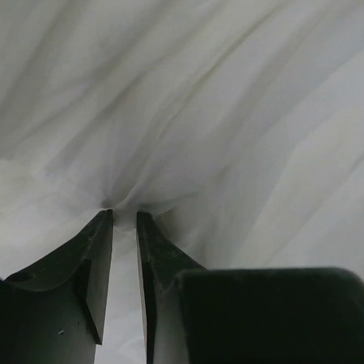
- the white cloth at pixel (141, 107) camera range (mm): 121
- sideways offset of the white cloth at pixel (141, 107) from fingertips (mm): right: 8
